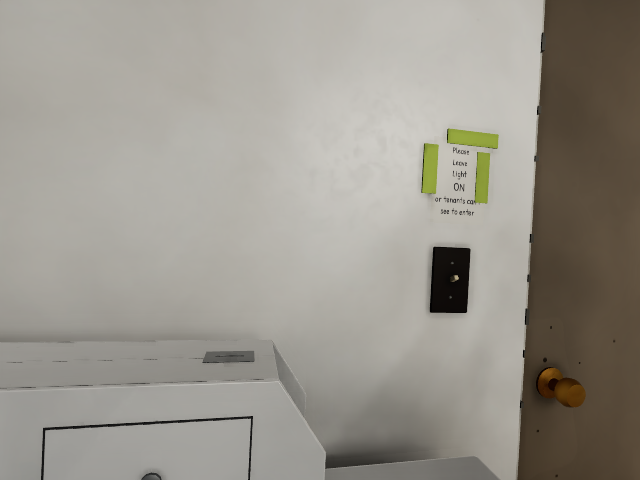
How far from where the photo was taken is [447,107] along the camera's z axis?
59.3 cm

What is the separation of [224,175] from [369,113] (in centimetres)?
25.9

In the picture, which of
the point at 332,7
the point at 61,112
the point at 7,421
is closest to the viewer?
the point at 7,421

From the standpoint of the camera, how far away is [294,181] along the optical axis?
21.37 inches

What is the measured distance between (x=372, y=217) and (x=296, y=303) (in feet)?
0.625

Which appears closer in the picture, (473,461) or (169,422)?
(169,422)

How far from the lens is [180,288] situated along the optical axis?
51.2 centimetres

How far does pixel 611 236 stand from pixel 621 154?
178 millimetres

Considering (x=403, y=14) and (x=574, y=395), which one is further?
(x=574, y=395)

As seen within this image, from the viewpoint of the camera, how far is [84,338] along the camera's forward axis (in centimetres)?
48.8

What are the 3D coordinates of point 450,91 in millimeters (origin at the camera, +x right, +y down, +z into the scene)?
(229, -260, 593)

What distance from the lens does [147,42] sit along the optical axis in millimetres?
496

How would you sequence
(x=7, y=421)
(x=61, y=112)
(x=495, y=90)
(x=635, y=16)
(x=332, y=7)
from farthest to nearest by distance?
(x=635, y=16) > (x=495, y=90) > (x=332, y=7) > (x=61, y=112) > (x=7, y=421)

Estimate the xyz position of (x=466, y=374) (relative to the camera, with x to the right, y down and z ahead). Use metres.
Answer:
(0.265, 0.243, 0.612)

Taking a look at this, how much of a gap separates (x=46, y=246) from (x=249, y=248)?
0.280 metres

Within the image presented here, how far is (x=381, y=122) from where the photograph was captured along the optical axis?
0.569 m

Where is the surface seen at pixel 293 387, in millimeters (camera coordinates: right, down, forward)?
(-35, 197, 453)

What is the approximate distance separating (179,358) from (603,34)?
100.0 centimetres

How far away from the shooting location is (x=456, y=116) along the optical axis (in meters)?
0.596

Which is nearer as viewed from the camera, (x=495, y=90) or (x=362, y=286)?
(x=362, y=286)

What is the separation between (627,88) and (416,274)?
0.644 m

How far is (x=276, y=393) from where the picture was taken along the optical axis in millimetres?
324

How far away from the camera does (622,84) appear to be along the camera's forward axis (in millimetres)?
727
